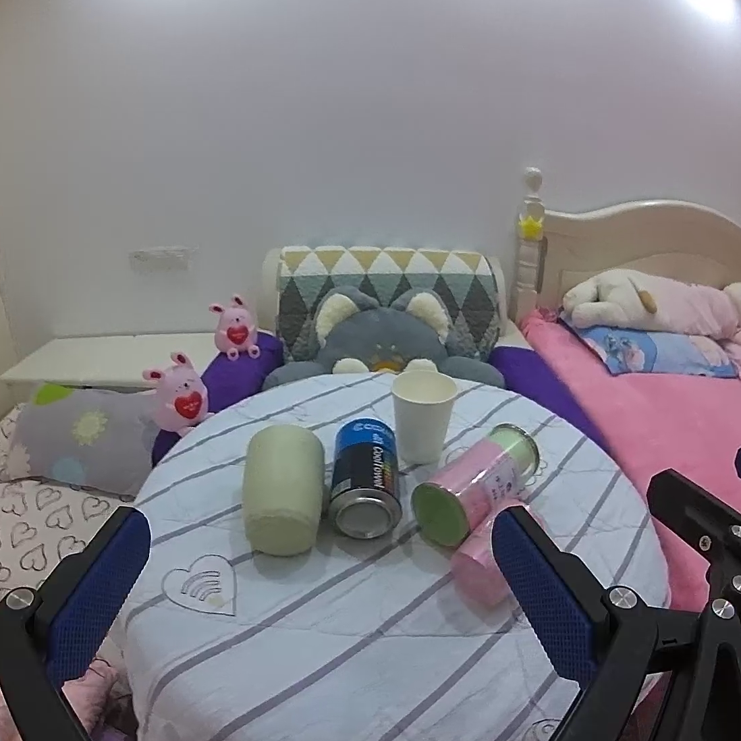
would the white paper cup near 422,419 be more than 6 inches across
No
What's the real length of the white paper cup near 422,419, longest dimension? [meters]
Around 0.104 meters long.
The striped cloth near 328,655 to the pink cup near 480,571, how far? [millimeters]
About 126 millimeters.
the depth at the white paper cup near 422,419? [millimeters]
Close to 415 millimeters.
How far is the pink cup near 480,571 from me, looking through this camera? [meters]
I'd say 0.268 meters.
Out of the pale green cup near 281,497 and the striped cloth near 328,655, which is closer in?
That's the striped cloth.
